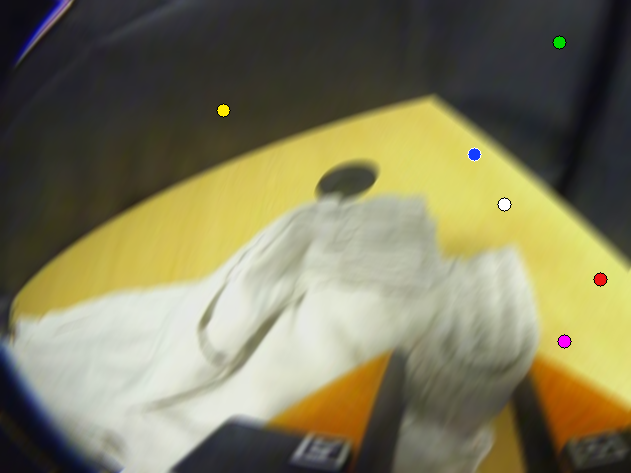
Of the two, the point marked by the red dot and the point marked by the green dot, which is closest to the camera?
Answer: the point marked by the red dot
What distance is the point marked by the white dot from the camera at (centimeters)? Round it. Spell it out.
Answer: eighteen centimetres
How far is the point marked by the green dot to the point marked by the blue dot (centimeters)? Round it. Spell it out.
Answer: twenty-one centimetres
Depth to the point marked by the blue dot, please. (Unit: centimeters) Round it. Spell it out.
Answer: twenty-three centimetres
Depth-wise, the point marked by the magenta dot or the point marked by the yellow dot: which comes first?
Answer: the point marked by the magenta dot
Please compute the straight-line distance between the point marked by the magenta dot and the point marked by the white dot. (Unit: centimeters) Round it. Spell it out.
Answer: eleven centimetres
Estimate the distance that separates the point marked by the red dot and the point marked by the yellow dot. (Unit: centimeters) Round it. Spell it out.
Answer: thirty-seven centimetres
